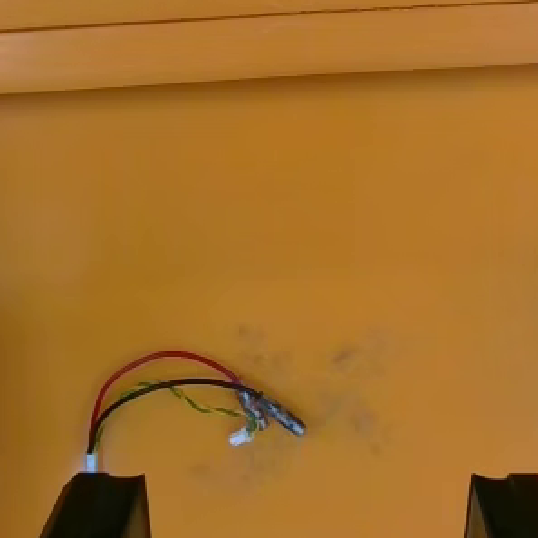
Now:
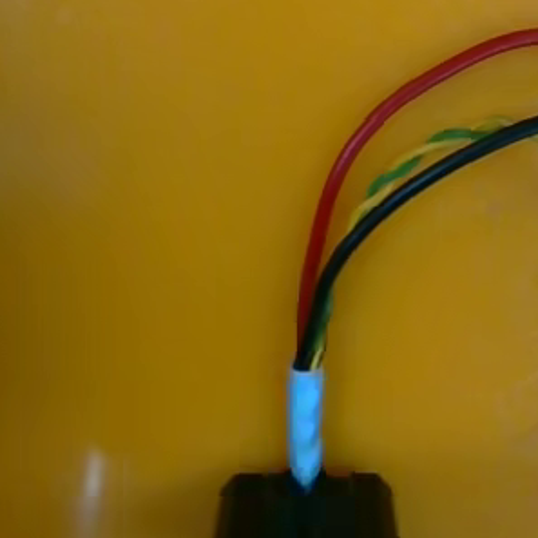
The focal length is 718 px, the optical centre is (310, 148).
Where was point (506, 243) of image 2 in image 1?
[169, 411]
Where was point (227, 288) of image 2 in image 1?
[78, 423]
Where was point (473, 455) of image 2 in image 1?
[166, 481]
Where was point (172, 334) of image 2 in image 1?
[60, 437]
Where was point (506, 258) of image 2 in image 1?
[170, 416]
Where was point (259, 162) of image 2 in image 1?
[87, 384]
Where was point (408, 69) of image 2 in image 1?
[133, 359]
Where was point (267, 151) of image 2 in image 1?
[89, 381]
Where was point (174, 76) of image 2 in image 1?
[59, 359]
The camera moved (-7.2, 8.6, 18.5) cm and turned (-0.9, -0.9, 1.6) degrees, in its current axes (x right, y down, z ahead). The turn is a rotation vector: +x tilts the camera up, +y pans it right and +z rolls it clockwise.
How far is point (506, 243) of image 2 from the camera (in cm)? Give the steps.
Match in image 1: (169, 411)
Lens distortion: small
With the camera's turn undone = (169, 411) rotated by (0.9, 0.9, -1.6) degrees = (189, 401)
Parallax in x = 189 - 506 = -317 px
Pixels from centre = 189 - 310 = -121 px
Depth = (focal length * move right - pixels from centre * move ahead) / parallax = (718 * (-7.2) - (-121) * 18.5) / (-317) = (-5169.6 - (-2238.5)) / (-317) = -2931.1 / (-317) = 9.2 cm
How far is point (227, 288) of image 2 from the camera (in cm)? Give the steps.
Match in image 1: (78, 423)
Lens distortion: small
With the camera's turn undone = (78, 423) rotated by (0.9, 0.9, -1.6) degrees = (99, 415)
Parallax in x = 99 - 227 = -128 px
Pixels from centre = 99 - 310 = -211 px
Depth = (focal length * move right - pixels from centre * move ahead) / parallax = (718 * (-7.2) - (-211) * 18.5) / (-128) = (-5169.6 - (-3903.5)) / (-128) = -1266.1 / (-128) = 9.9 cm
